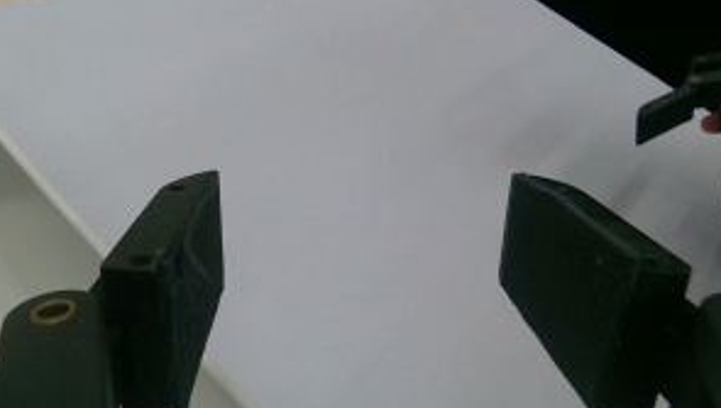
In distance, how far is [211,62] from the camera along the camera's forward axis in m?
0.351

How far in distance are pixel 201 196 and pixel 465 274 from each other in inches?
9.56

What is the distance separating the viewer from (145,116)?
0.993 ft

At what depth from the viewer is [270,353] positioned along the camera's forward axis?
0.241 meters

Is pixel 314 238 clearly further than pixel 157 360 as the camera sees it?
Yes

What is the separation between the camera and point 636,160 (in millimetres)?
452

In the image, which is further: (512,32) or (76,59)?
(512,32)

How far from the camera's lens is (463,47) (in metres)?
0.476

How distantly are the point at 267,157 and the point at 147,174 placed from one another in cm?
7.1

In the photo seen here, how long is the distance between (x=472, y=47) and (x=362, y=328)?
0.311 metres

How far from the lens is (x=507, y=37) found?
515 mm

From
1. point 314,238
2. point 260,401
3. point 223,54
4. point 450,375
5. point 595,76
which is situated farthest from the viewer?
point 595,76

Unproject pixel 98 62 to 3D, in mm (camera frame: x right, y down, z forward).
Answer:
(-164, -89, 316)

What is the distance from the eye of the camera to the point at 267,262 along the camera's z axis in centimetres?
27.1

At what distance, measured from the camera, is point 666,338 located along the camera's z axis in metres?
0.076

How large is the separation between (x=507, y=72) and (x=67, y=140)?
14.11 inches

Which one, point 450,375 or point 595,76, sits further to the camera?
point 595,76

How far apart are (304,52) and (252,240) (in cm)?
17.9

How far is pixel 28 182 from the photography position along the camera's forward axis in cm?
14.9

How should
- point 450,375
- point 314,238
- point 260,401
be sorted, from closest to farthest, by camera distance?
point 260,401
point 450,375
point 314,238

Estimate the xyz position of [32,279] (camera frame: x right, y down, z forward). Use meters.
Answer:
(-0.129, 0.030, 0.196)

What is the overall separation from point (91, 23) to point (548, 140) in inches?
13.59

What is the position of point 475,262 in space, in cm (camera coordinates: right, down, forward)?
(6.7, 3.5, 32.1)
